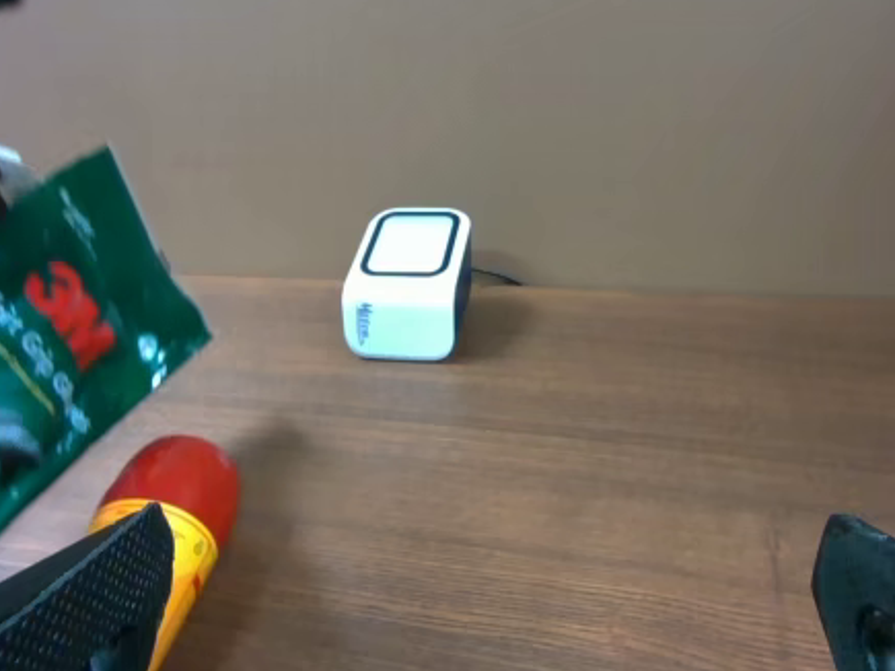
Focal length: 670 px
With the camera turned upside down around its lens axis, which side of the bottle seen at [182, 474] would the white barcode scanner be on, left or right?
left
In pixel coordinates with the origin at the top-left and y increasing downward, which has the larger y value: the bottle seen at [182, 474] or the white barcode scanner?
the bottle
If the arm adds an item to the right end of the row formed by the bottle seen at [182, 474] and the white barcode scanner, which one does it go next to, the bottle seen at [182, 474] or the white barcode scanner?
the white barcode scanner
